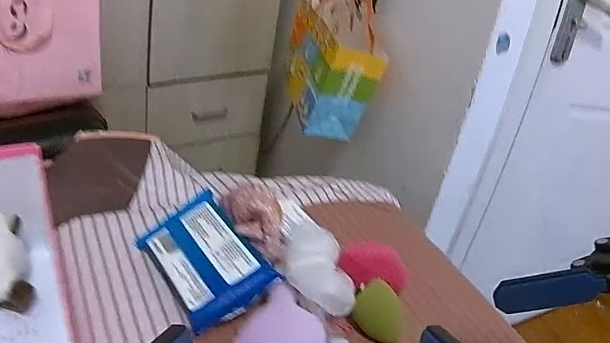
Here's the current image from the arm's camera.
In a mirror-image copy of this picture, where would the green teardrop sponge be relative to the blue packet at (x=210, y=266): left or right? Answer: left
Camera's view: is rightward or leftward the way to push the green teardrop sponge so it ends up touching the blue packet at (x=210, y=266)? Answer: leftward
